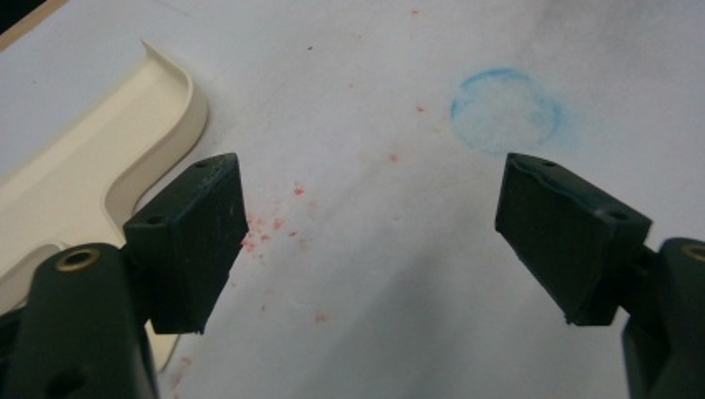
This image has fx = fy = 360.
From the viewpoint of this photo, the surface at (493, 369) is twelve centimetres away.
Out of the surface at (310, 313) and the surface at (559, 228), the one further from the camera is the surface at (310, 313).
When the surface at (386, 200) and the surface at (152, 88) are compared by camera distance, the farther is the surface at (152, 88).
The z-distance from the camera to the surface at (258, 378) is thirteen centimetres.
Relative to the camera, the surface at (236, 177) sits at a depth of ten centimetres.
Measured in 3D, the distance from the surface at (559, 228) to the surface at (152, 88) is twenty-four centimetres.
